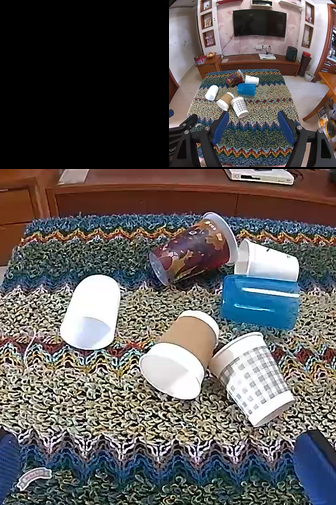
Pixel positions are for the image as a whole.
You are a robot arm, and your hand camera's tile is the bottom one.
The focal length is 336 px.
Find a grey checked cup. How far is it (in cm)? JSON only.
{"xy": [252, 377], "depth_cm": 32.6}
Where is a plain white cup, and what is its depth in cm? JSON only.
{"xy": [91, 312], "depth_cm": 38.4}
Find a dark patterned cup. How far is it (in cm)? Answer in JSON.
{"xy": [192, 251], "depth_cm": 45.4}
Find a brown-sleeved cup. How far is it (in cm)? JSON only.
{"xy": [181, 353], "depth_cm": 33.1}
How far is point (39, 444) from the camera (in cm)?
33.7
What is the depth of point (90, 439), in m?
0.343
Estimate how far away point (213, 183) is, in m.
1.343
